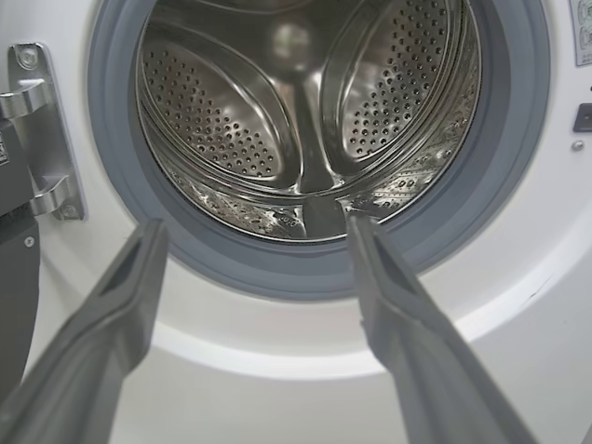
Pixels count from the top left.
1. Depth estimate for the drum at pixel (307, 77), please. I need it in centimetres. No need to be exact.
Looks like 70 cm.
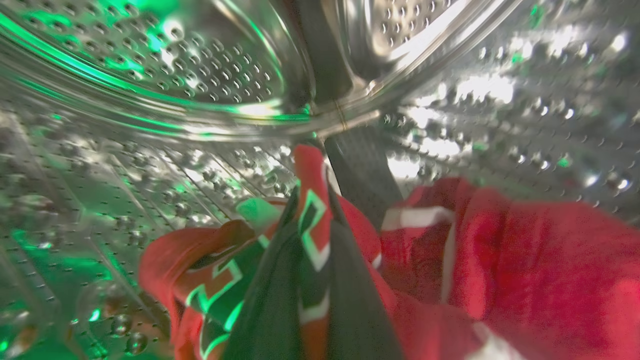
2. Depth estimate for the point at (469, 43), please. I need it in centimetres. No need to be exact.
Looks like 27 cm.
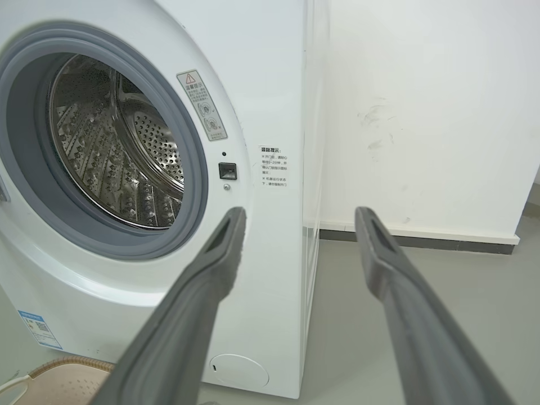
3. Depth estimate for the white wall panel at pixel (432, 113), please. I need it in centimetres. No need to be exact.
Looks like 78 cm.
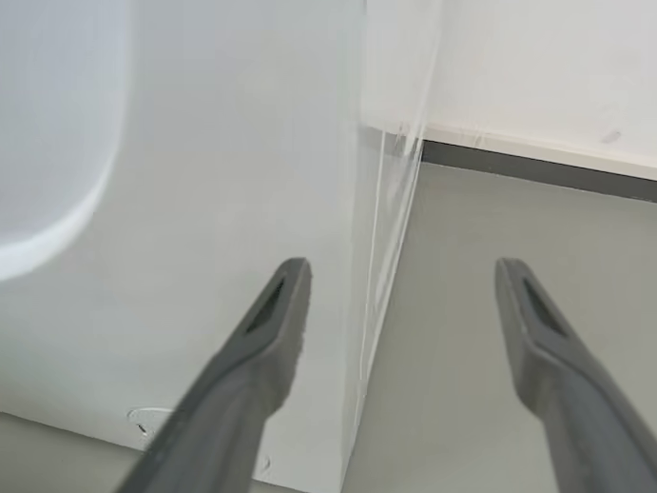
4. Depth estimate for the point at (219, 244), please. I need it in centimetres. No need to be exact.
Looks like 21 cm.
